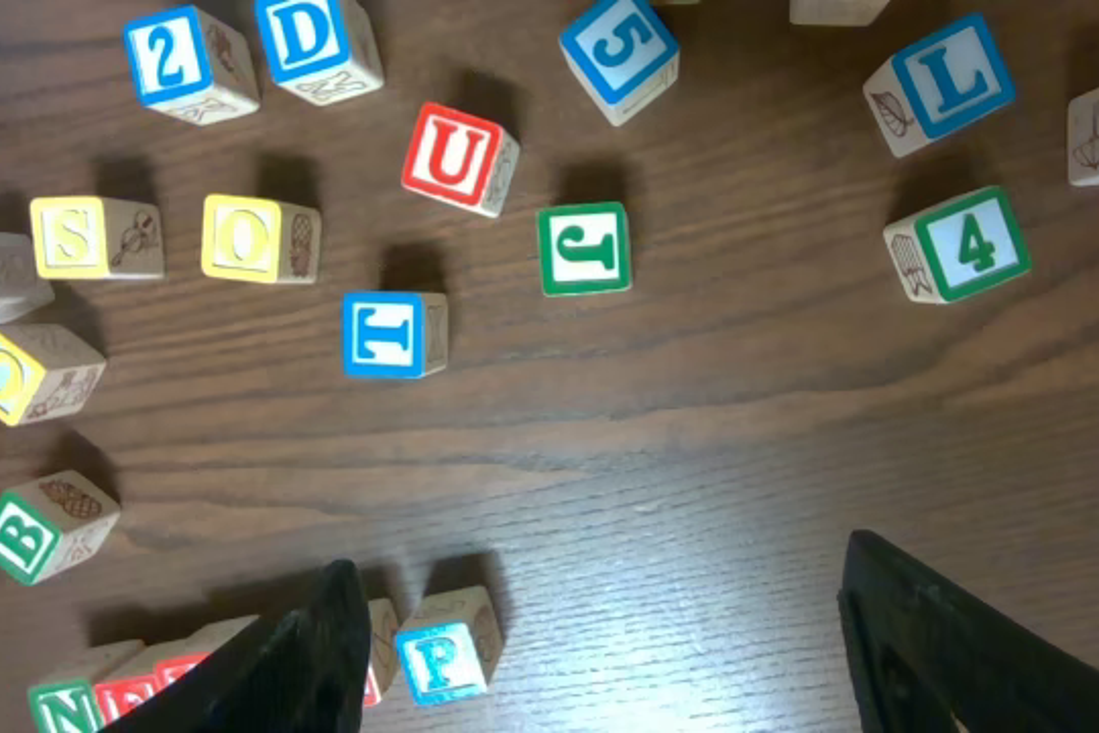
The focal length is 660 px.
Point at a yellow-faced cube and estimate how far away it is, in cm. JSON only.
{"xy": [259, 231], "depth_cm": 23.8}
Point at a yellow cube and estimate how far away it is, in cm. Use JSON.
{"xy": [29, 375], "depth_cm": 25.5}
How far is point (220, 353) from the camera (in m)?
0.278
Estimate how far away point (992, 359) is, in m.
0.243
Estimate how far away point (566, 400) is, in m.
0.263
